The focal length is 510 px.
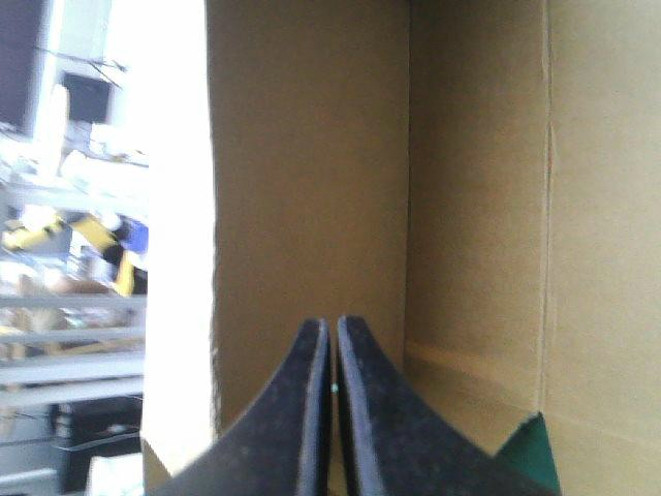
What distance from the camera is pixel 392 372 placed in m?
0.091

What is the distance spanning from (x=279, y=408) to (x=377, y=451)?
1.9 centimetres

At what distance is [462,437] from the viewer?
71 mm

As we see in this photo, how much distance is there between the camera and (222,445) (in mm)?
70

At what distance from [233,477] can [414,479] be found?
2.1 centimetres

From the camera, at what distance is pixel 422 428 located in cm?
7.3

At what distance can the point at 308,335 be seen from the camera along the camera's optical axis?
106 millimetres

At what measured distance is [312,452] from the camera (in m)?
0.070

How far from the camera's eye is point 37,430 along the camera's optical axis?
2.388m

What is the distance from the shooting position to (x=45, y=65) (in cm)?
422.7

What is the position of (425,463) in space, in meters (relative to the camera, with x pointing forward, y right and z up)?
(0.064, 0.012, -0.030)

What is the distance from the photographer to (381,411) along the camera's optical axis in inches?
3.08

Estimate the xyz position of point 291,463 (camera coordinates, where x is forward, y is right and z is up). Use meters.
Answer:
(0.065, -0.004, -0.030)

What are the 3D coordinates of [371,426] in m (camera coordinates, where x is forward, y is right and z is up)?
(0.074, 0.006, -0.029)
